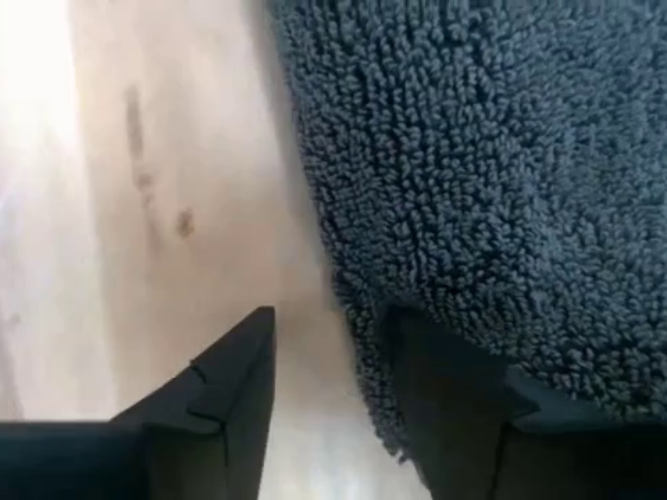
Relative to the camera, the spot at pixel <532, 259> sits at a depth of 11.3 centimeters.
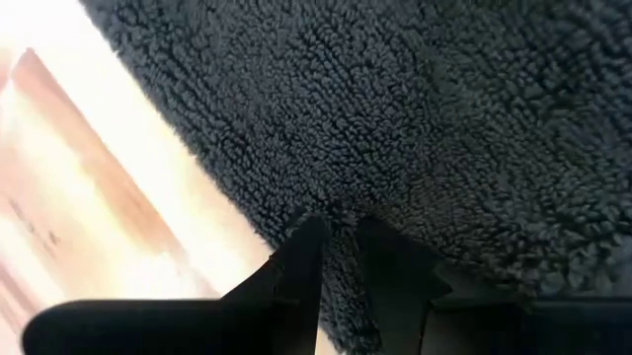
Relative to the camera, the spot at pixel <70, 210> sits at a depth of 16.1 centimeters.
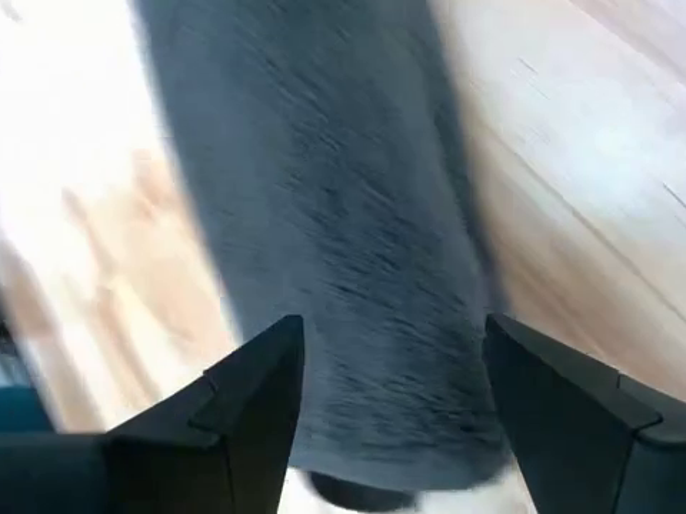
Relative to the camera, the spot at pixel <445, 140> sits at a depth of 18.5 centimeters.
